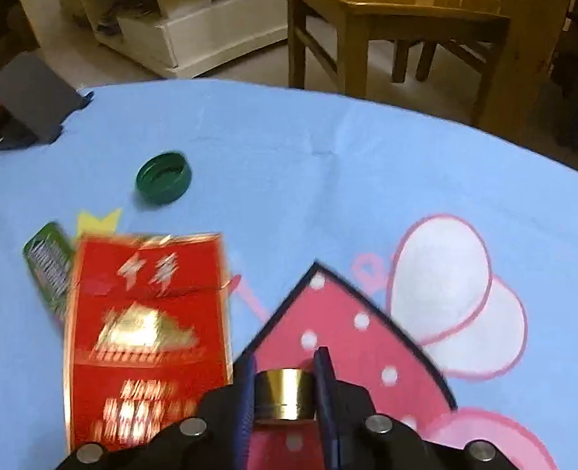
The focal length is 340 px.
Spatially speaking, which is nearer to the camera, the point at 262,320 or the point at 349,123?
the point at 262,320

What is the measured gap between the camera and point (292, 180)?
16.9 cm

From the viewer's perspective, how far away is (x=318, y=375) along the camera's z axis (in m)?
0.102

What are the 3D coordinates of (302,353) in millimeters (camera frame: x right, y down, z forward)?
(5, 43, 121)

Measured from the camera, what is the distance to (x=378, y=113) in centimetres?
19.4

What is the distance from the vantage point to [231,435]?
73 millimetres

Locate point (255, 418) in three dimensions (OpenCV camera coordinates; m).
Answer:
(-0.011, 0.060, 0.101)

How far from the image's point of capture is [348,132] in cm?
18.5

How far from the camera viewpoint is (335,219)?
153 millimetres

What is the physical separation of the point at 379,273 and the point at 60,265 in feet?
0.478

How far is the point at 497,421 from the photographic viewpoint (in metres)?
0.098

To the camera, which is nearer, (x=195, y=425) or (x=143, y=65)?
(x=195, y=425)

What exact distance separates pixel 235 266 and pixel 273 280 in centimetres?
1.8

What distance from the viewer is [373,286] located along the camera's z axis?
13.3cm

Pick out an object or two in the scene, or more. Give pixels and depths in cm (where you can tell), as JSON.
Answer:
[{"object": "gold cap", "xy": [285, 394], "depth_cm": 10.2}, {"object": "blue tablecloth", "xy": [389, 181], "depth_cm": 16.2}, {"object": "red packet", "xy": [146, 337]}]

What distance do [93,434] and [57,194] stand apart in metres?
0.163

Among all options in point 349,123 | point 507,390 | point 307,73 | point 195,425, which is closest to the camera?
point 195,425

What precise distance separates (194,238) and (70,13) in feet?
10.507
